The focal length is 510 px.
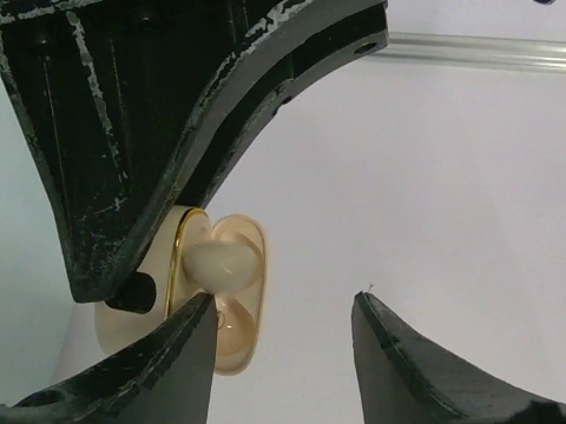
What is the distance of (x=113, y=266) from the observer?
0.137 meters

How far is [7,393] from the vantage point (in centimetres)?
57.2

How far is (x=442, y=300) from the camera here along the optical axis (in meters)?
0.637

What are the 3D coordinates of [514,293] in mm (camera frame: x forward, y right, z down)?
(625, 290, 103)

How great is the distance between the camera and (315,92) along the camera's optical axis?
2.527 ft

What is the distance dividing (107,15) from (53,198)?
48 millimetres

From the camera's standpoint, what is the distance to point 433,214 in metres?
0.677

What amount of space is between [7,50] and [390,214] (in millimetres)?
606

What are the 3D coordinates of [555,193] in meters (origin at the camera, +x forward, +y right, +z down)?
(0.660, 0.357, -0.023)

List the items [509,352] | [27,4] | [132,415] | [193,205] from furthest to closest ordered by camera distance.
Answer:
[509,352]
[193,205]
[27,4]
[132,415]

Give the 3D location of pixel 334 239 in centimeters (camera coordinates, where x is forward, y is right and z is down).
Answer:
(68.8, 7.0, 3.8)

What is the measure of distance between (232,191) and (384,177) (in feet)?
0.707

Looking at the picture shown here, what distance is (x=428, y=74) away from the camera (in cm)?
74.9

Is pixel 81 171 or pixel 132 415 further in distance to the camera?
pixel 81 171

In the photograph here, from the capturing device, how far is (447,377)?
82 mm

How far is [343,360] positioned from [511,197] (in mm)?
308

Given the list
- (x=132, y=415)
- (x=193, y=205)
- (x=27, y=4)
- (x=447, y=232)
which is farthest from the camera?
(x=447, y=232)

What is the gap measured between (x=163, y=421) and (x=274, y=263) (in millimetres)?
609

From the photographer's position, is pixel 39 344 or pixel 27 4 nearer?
pixel 27 4

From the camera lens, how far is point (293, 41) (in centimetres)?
12.4

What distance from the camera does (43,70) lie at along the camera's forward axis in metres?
0.124

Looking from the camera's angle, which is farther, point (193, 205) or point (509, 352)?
point (509, 352)

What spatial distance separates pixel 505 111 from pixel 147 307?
685 mm
